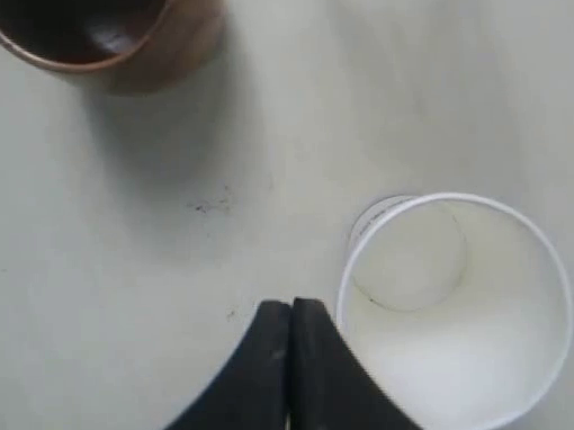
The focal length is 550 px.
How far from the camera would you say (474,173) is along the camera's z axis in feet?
0.803

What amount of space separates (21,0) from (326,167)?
0.438ft

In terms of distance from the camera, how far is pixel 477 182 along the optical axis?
245 mm

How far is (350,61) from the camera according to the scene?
0.786 feet

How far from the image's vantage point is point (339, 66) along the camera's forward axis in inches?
9.46

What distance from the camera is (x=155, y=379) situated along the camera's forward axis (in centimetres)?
26.9

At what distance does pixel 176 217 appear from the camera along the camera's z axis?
256 millimetres

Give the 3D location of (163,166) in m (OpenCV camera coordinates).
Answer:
(-0.056, -0.022, 0.252)

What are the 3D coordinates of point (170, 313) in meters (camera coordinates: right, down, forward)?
(-0.054, 0.046, 0.263)

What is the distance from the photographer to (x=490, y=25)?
9.20 inches

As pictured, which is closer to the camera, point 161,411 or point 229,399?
point 229,399

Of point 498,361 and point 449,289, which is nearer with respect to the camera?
point 498,361

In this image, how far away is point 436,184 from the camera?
0.246 meters

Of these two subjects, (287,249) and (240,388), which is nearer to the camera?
(240,388)

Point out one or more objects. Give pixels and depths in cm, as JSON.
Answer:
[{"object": "brown wooden cup", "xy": [96, 7], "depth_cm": 22.5}]

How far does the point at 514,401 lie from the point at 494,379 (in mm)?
13

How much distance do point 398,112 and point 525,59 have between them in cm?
5.7

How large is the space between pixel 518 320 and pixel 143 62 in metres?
0.152
